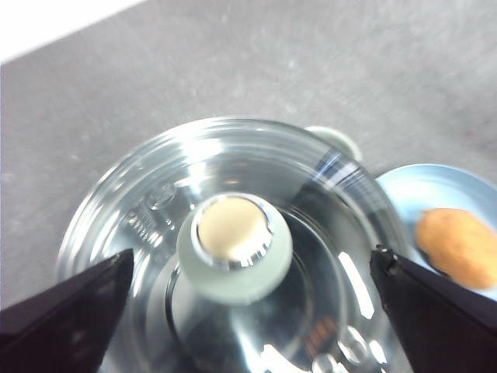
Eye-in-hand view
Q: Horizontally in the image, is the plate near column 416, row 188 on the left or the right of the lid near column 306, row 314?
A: right
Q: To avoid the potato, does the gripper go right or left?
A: left
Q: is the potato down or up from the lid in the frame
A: up
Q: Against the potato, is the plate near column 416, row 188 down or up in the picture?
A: up
